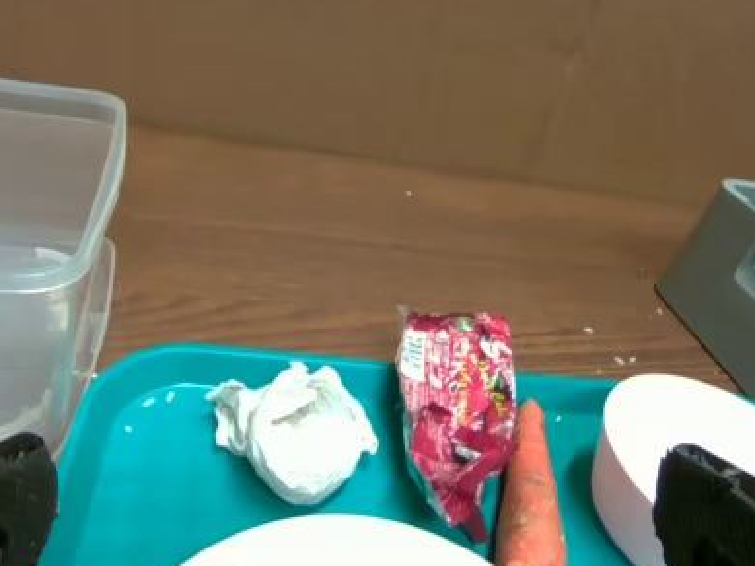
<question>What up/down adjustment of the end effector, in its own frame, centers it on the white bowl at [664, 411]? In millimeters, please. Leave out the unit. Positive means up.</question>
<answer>-156</answer>
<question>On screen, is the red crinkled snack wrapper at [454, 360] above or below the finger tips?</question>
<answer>Above</answer>
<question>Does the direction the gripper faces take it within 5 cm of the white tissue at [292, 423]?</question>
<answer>No</answer>
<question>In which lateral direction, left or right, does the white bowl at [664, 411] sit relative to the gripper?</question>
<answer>right</answer>
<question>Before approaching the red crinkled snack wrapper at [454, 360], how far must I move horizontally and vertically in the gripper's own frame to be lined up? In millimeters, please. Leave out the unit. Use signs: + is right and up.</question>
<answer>53, -134</answer>
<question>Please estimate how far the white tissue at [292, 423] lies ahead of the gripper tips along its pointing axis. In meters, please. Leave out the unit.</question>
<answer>0.148</answer>
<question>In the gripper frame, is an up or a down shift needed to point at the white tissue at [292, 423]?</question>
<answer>down</answer>
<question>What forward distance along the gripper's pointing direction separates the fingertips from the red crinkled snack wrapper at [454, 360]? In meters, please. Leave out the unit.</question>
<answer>0.210</answer>
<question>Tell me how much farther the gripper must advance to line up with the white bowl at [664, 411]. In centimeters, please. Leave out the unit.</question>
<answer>19.4</answer>
